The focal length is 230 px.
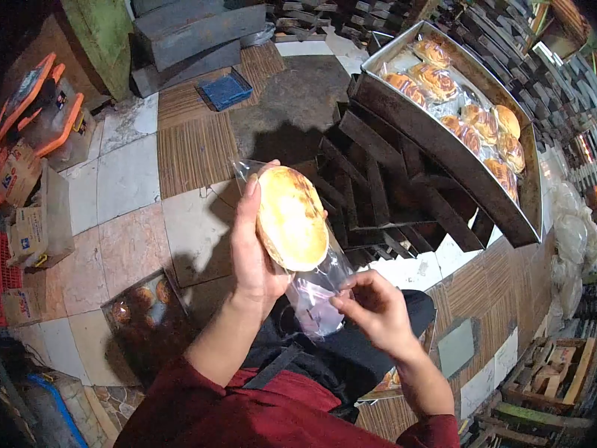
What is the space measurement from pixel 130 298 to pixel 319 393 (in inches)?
32.09

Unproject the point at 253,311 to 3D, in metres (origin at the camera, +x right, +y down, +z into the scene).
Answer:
(-0.046, 0.091, 0.223)

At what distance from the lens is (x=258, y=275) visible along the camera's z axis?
0.203m

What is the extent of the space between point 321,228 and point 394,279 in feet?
2.900

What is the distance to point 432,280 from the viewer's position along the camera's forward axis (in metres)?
0.969

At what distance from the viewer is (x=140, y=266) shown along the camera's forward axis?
2.597 ft

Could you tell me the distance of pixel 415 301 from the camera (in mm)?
504

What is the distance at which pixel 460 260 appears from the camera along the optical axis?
1.031 m

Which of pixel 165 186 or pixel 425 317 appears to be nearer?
pixel 425 317

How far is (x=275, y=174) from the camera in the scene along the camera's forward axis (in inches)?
8.72

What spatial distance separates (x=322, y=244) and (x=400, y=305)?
0.120 metres

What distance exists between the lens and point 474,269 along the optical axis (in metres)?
1.011

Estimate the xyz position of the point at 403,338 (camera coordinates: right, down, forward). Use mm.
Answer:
(124, 135, 227)

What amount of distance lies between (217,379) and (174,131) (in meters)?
1.092

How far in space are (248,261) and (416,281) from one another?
3.311ft

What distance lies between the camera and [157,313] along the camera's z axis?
0.730 metres

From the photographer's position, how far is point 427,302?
20.06 inches

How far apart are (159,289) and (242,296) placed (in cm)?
76.5

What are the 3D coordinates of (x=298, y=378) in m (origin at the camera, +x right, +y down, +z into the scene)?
(0.000, 0.287, 0.356)
